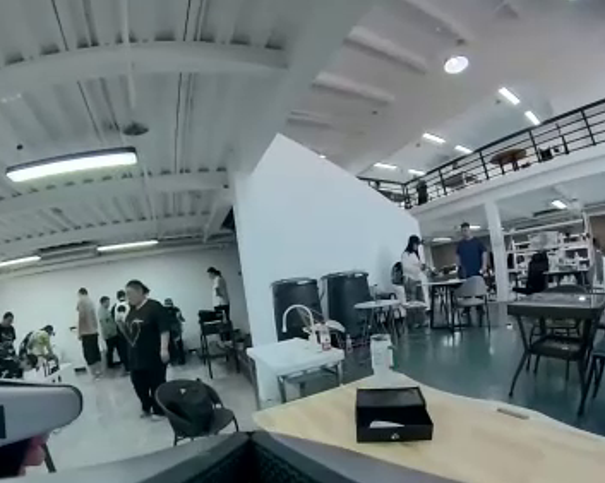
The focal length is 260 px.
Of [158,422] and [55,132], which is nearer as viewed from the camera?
[55,132]

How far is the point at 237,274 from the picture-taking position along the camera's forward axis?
5.373m

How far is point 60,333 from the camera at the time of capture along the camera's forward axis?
3.552m

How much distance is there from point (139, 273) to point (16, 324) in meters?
2.897

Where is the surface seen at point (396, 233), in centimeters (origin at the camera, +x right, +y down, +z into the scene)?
(189.2, -19.4, 531.1)

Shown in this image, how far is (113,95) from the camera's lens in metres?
1.612

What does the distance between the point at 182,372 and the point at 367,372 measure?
3.034 m

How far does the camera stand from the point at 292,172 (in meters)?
4.122

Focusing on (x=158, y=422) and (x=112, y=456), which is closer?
(x=112, y=456)

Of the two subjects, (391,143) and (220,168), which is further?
(391,143)

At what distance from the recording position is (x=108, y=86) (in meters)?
1.519

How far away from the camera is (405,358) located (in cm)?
263.5

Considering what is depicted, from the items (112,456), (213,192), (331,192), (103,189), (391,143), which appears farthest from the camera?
(391,143)

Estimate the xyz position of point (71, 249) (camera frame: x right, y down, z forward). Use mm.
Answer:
(-4364, -100, 3874)

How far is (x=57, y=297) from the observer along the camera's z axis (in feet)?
12.098

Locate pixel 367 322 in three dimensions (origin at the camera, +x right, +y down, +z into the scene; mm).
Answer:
(923, 1086, 3472)

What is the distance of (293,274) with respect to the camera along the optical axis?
3.549 metres

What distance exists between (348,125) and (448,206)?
401.4cm

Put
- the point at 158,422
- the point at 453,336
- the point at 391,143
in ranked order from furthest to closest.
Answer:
1. the point at 391,143
2. the point at 453,336
3. the point at 158,422

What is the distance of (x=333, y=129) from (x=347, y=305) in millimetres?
6768

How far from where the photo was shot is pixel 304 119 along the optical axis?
7821 mm

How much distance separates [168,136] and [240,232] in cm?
123.6

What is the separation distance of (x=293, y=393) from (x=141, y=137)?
9.534 feet
